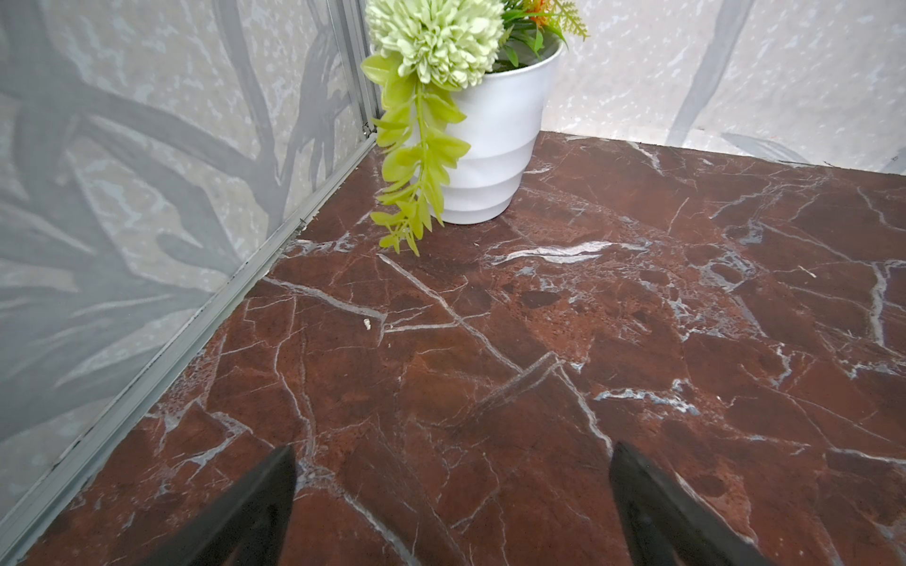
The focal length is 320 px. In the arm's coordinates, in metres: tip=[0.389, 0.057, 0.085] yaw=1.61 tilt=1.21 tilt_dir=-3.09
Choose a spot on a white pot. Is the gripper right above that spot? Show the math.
White pot: pixel (495, 146)
Going straight down, the gripper lands at: (454, 509)
Error right in the image ≈ 0.030 m
Error up in the image ≈ 0.177 m
Image right, in the arm's axes = (cos(yaw), sin(yaw)) = (cos(1.61), sin(1.61)) = (-0.039, 0.999)
Image up, in the arm's axes = (-sin(yaw), cos(yaw)) = (-0.999, -0.039)
Move = error right × image right + error up × image up = 0.030 × (-0.039, 0.999) + 0.177 × (-0.999, -0.039) = (-0.178, 0.023) m
New position = tip + move = (0.389, 0.057) + (-0.178, 0.023) = (0.211, 0.080) m
Length of the move = √((-0.178)² + 0.023²) = 0.179 m
Lined up (within 0.02 m)? 0.179 ≥ 0.02, so no
